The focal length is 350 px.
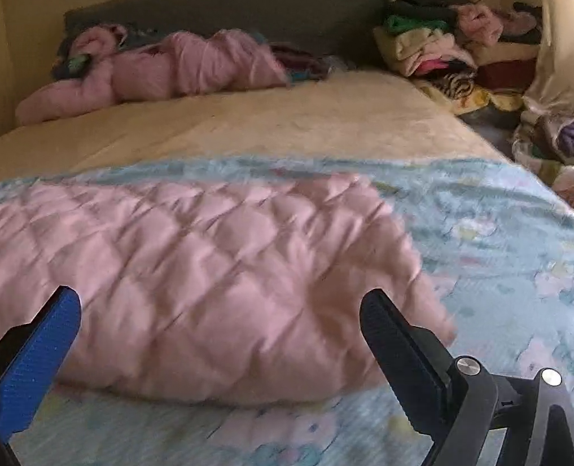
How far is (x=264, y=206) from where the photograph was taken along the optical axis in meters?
0.372

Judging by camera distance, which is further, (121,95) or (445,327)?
(121,95)

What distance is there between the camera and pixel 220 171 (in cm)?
62.9

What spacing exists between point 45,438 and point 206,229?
0.258 meters

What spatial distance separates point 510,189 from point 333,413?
49.5cm

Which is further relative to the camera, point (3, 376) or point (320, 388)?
point (320, 388)

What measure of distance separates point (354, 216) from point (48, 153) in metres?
0.966

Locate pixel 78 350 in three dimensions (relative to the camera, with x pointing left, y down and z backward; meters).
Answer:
(0.167, 0.104, -0.239)

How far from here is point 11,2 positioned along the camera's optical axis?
5.224 feet

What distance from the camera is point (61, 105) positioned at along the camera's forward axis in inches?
48.65

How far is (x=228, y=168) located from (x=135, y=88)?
97.6 centimetres

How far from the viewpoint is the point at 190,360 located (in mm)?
236

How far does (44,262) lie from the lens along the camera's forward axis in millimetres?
274

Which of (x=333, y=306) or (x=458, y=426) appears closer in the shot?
(x=458, y=426)

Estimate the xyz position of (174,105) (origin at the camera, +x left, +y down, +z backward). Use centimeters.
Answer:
(41.9, -48.7, -120.4)

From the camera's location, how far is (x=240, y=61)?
1.228 m

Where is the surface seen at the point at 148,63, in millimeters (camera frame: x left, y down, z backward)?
(576, -725, -1265)

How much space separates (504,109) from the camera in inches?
51.88

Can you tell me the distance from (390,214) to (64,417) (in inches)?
15.01

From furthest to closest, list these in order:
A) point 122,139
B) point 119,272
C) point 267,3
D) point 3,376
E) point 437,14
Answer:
point 267,3
point 437,14
point 122,139
point 119,272
point 3,376

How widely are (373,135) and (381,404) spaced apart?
26.62 inches

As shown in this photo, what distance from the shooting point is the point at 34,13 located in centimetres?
168.3

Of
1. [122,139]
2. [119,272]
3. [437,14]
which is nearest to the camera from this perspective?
[119,272]
